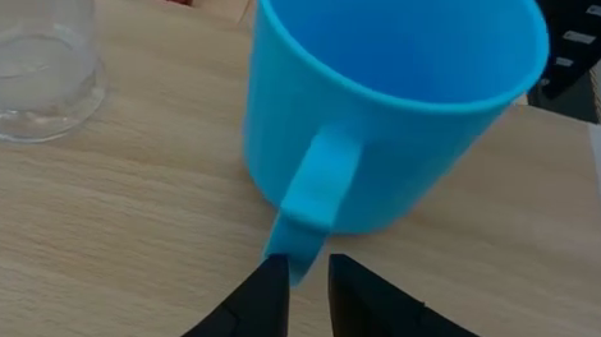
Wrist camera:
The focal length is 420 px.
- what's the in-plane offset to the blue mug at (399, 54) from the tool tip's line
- right by 42 mm, up by 56 mm
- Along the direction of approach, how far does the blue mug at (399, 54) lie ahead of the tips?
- around 86 mm
